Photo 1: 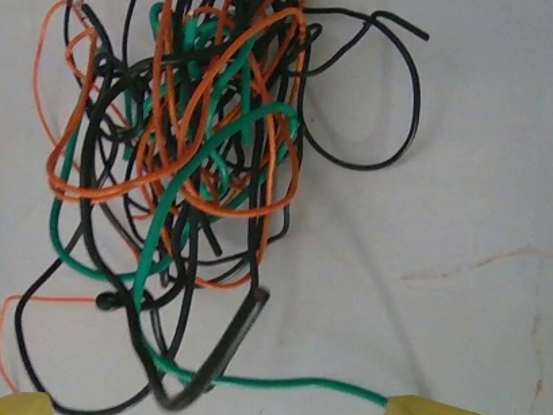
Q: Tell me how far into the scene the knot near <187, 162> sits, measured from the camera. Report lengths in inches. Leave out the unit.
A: 5.8
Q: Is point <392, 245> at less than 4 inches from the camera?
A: no
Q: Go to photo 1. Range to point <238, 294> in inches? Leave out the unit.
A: 7.6
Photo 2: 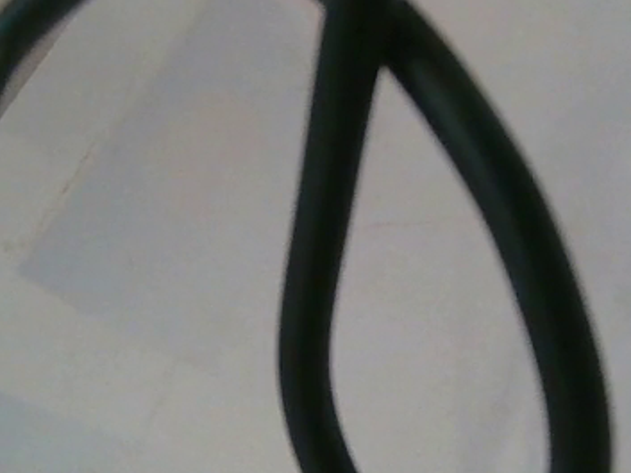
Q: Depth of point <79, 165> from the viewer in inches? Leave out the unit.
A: 18.0
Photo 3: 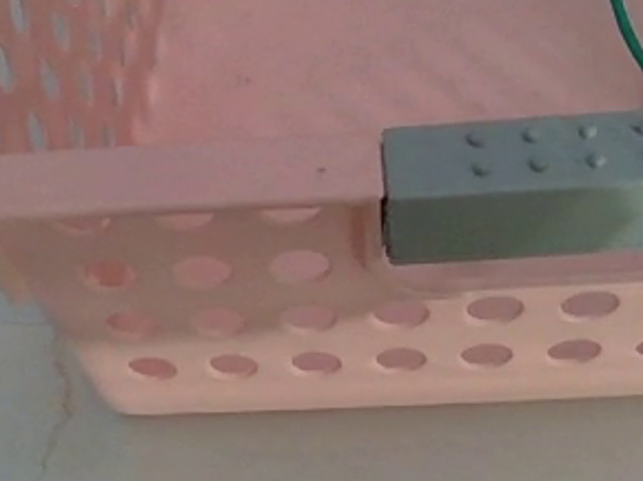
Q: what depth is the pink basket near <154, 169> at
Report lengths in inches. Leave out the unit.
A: 4.1
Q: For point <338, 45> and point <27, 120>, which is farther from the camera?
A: point <338, 45>
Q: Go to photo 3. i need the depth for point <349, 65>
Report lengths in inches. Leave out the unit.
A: 9.1
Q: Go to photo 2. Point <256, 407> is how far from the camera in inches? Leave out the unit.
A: 9.7
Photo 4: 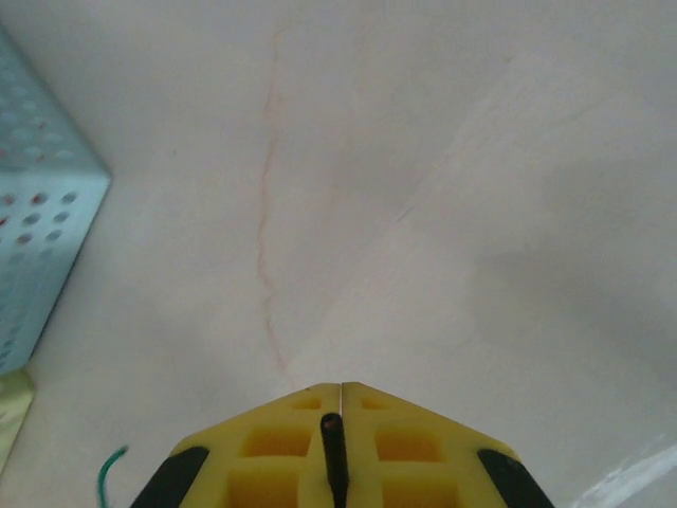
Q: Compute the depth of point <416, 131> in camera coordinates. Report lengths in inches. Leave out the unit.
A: 5.9
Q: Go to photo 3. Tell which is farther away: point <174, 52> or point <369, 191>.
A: point <174, 52>
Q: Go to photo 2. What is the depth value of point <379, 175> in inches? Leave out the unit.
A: 10.6
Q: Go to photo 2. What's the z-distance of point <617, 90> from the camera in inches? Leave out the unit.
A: 8.6
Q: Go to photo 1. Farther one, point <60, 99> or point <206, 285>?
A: point <60, 99>
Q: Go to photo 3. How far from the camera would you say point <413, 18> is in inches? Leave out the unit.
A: 9.5
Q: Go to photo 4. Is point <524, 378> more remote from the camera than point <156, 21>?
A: no
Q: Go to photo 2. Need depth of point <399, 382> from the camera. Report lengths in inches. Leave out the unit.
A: 8.4
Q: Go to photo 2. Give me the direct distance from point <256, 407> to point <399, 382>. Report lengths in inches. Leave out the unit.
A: 2.4
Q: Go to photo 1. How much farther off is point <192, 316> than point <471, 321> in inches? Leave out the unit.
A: 2.0
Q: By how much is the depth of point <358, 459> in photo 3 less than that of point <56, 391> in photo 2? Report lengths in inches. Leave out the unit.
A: 6.6
